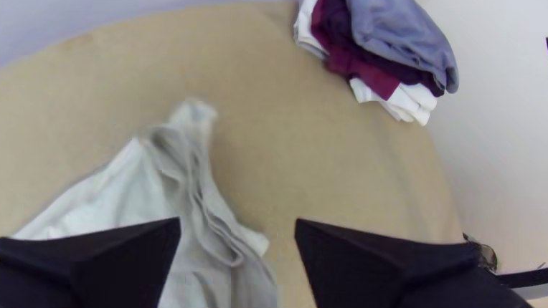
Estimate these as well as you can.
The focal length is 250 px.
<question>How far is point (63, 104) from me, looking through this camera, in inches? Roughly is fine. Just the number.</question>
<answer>7</answer>
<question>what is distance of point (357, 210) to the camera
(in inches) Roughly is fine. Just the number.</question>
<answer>13</answer>
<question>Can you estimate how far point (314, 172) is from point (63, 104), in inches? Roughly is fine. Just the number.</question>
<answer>12</answer>
